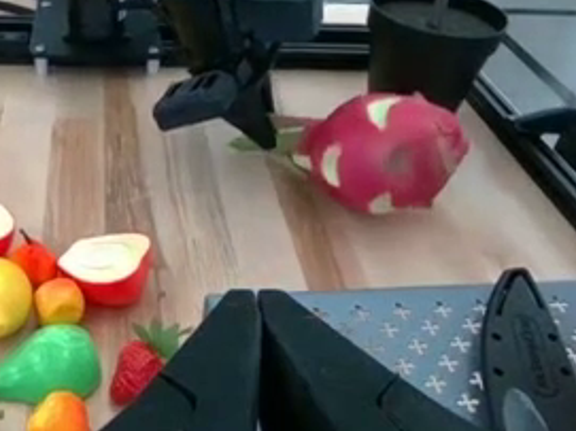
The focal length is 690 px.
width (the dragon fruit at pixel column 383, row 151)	3.3 inches
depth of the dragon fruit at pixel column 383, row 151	18.5 inches
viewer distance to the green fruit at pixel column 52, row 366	14.4 inches
